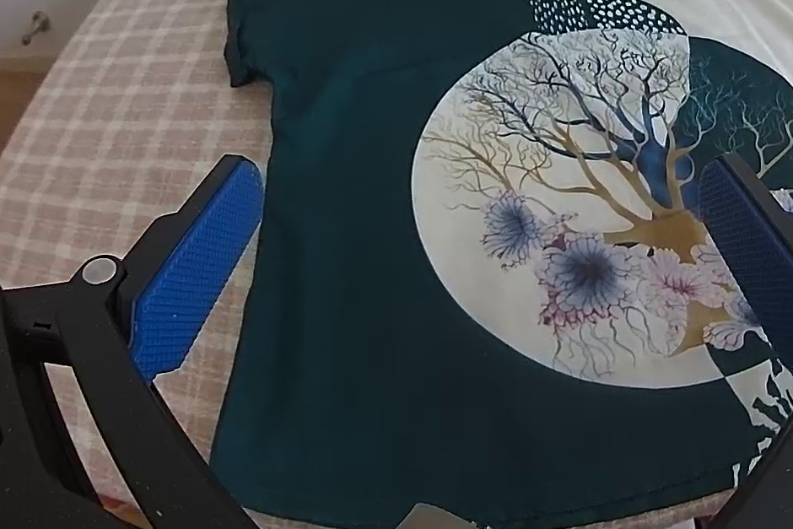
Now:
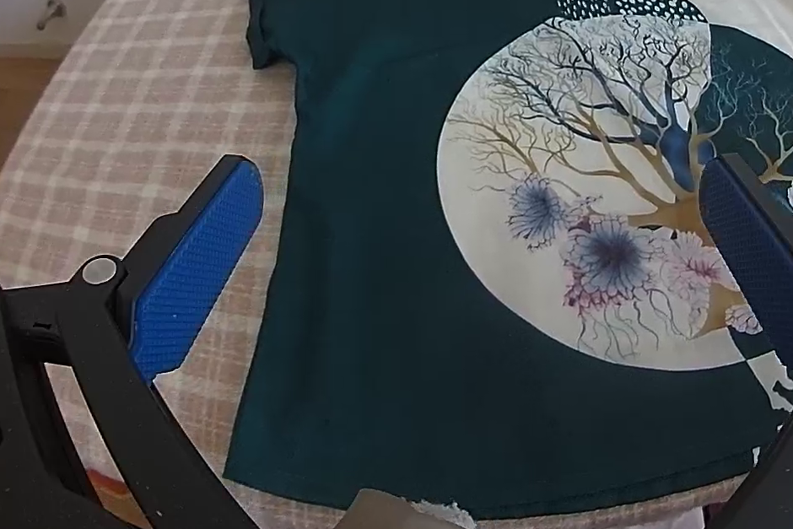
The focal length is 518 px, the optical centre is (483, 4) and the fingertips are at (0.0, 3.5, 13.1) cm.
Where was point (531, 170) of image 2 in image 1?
[506, 187]
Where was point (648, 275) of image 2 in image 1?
[624, 293]
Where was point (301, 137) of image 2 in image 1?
[278, 154]
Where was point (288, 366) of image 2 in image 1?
[266, 384]
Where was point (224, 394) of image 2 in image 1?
[203, 411]
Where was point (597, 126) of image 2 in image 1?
[573, 143]
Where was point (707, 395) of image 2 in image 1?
[685, 412]
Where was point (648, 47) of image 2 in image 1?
[625, 61]
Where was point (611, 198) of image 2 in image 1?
[587, 216]
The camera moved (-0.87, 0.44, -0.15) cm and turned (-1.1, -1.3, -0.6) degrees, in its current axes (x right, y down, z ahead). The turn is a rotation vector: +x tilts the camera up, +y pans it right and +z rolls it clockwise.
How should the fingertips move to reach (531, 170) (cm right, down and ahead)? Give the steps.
Same point in image 1: (506, 187)
Lens distortion: too large to triangulate
Estimated depth ~ 28.3 cm
Right of the camera ~ 2.8 cm
Down from the camera ~ 9.4 cm
Offset = (right, down, depth) - fingertips = (2.8, 9.4, 28.3) - (0.0, 3.5, 13.1) = (2.8, 5.9, 15.2) cm
If I closed now, would that point be between the fingertips? no
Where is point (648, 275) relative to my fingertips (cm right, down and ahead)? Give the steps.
Same point in image 1: (624, 293)
Lens distortion: too large to triangulate
Estimated depth ~ 22.6 cm
Right of the camera ~ 8.3 cm
Down from the camera ~ 13.7 cm
Offset = (right, down, depth) - fingertips = (8.3, 13.7, 22.6) - (0.0, 3.5, 13.1) = (8.3, 10.2, 9.5) cm
If I closed now, would that point be between the fingertips? no
